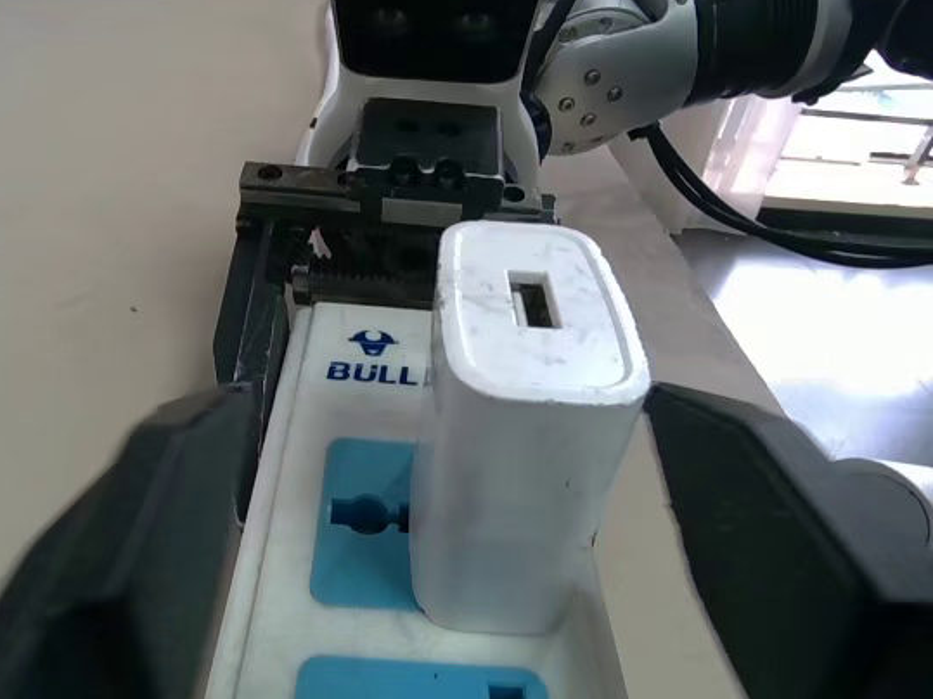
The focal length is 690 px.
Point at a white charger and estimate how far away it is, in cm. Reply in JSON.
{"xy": [539, 371], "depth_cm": 8.6}
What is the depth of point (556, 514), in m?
0.094
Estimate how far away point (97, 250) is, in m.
0.247
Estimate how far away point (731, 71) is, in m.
0.241
